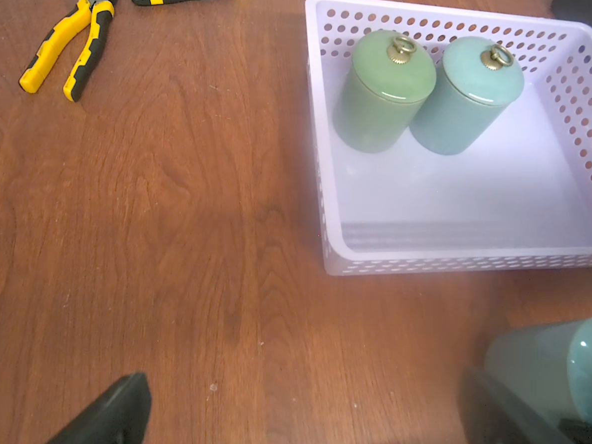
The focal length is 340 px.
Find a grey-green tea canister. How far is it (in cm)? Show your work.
Pixel: (392, 77)
Edge pixels: (345, 80), (421, 105)
Span in pixels = sqrt((421 - 345)**2 + (105 - 80)**2) = 80 px
Actual span ~ 7.2 cm
Depth = focal length * actual span / span in pixels = 340 * 7.2 / 80 = 30.6 cm
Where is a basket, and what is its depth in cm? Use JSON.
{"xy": [538, 200], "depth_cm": 37.2}
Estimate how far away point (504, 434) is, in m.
0.07
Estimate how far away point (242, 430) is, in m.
0.25
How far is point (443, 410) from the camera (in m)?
0.27
